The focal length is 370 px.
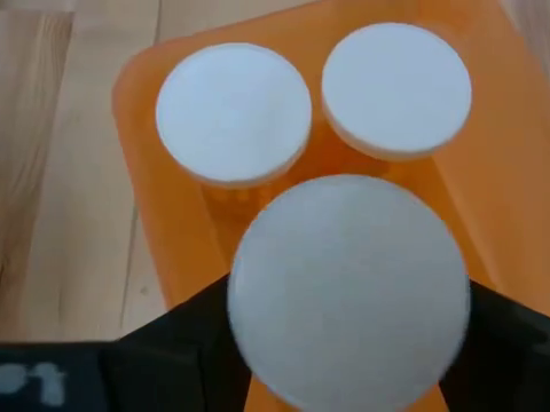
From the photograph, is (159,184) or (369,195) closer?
(369,195)

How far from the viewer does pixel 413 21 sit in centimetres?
19.6

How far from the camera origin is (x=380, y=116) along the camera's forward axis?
4.30 inches

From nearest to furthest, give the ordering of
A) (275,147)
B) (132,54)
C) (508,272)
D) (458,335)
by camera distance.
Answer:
1. (458,335)
2. (275,147)
3. (508,272)
4. (132,54)

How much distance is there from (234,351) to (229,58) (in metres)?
0.086

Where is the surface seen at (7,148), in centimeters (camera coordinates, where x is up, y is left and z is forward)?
(2.8, 12.7, 18.7)

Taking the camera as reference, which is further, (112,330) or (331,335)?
(112,330)

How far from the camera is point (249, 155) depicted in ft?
0.351

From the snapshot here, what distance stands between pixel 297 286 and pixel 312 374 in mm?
16

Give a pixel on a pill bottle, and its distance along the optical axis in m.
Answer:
(346, 291), 0.068 m

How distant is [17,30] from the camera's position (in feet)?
0.674

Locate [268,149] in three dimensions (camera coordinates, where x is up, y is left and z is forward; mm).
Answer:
(16, 2, 107)

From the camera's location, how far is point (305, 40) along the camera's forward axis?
19.4 centimetres

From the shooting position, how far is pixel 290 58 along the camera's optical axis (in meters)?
0.191

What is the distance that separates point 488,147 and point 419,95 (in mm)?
91

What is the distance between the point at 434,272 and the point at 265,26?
0.172 metres

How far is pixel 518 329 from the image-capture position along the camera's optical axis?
5.9 centimetres

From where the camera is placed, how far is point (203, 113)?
0.367 feet
